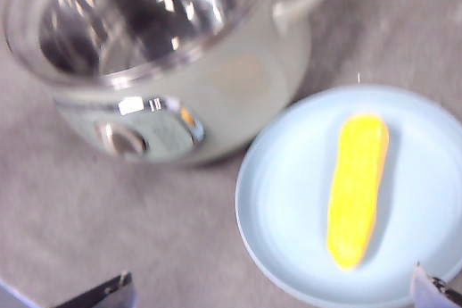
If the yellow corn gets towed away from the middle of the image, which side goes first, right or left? right
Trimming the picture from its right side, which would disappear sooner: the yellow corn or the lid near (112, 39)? the yellow corn
